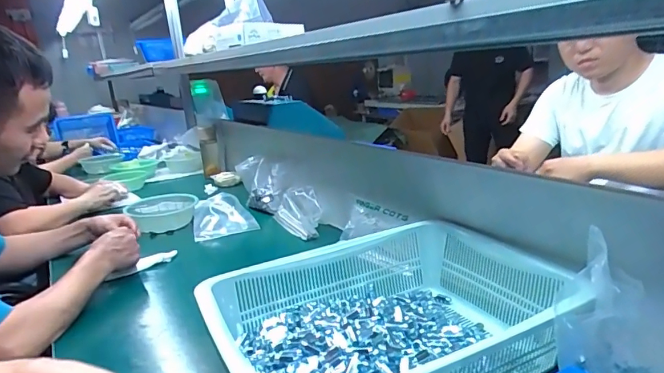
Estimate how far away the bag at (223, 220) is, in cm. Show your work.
Endpoints: (194, 239), (259, 225)
True size ~ 18.0 cm
Size in pixels = sqrt((259 - 194)**2 + (239 - 225)**2) = 66 px
Focal length ~ 460 px
Depth = focal length * true size / size in pixels = 460 * 18.0 / 66 = 125.5 cm
